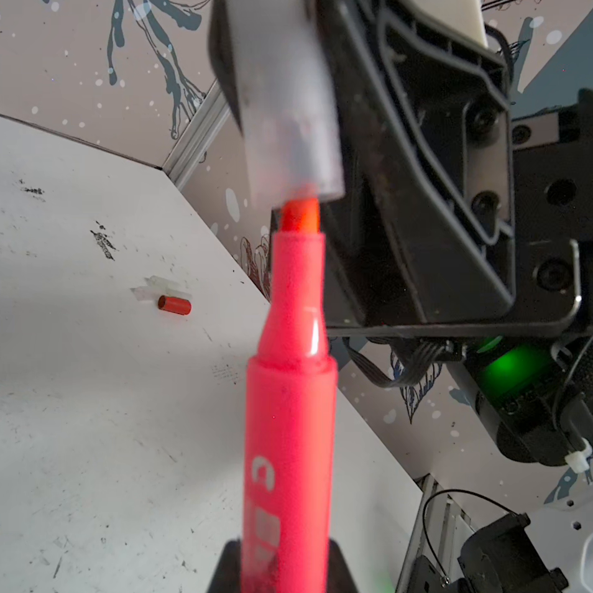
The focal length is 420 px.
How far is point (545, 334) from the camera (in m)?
0.108
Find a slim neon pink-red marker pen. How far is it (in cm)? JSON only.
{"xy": [291, 367], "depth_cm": 6.3}
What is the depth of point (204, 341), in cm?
51.1
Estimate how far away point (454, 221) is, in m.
0.086
